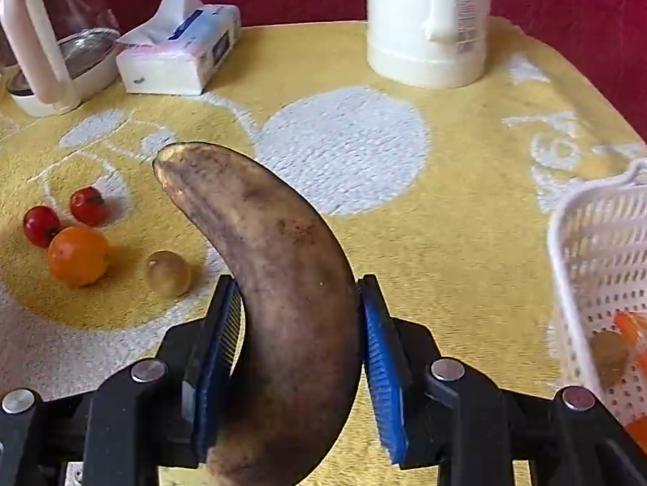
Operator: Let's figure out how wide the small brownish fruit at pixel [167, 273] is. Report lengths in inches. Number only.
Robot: 1.0
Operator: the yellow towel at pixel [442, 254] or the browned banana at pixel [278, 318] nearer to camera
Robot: browned banana
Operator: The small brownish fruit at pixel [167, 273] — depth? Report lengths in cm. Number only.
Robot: 22.8
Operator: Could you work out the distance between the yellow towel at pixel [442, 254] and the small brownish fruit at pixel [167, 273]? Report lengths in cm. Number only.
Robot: 15.7
